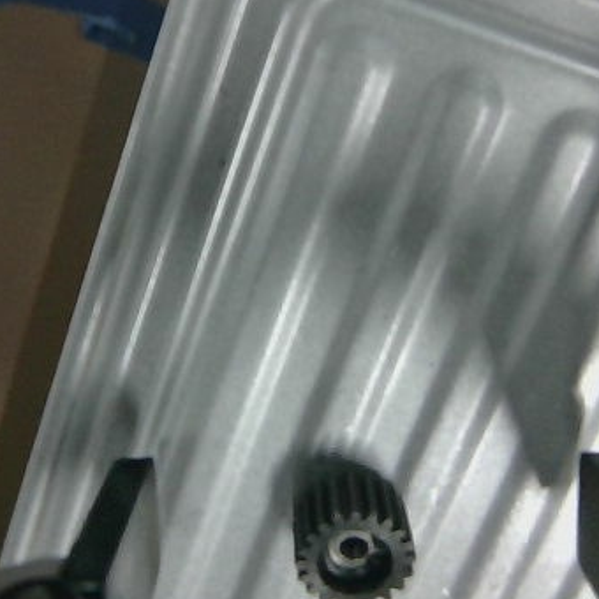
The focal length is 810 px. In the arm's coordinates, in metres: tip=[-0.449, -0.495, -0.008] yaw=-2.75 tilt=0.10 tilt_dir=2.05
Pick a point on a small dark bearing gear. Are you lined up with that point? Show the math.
Small dark bearing gear: pixel (356, 552)
Going straight down, the gripper lands at: (365, 490)
Error right in the image: about -0.002 m
Error up in the image: about -0.003 m
Image right, in the arm's axes = (cos(yaw), sin(yaw)) = (cos(-2.75), sin(-2.75)) = (-0.924, -0.382)
Image up, in the arm's axes = (-sin(yaw), cos(yaw)) = (0.382, -0.924)
Move = error right * image right + error up * image up = -0.002 * (-0.924, -0.382) + (-0.003) * (0.382, -0.924) = (0.001, 0.004) m
Target = tip + move = (-0.449, -0.495) + (0.001, 0.004) = (-0.448, -0.491) m
Length of the move = sqrt(0.001^2 + 0.004^2) = 0.004 m
Lined up (within 0.02 m)? 0.004 < 0.02, so yes
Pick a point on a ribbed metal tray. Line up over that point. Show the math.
Ribbed metal tray: pixel (488, 191)
Going straight down, the gripper lands at: (365, 490)
Error right in the image: about 0.020 m
Error up in the image: about 0.062 m
Image right, in the arm's axes = (cos(yaw), sin(yaw)) = (cos(-2.75), sin(-2.75)) = (-0.924, -0.382)
Image up, in the arm's axes = (-sin(yaw), cos(yaw)) = (0.382, -0.924)
Move = error right * image right + error up * image up = 0.020 * (-0.924, -0.382) + 0.062 * (0.382, -0.924) = (0.005, -0.065) m
Target = tip + move = (-0.449, -0.495) + (0.005, -0.065) = (-0.444, -0.560) m
Length of the move = sqrt(0.005^2 + (-0.065)^2) = 0.065 m
Lined up already (within 0.02 m)? 0.065 >= 0.02, so no
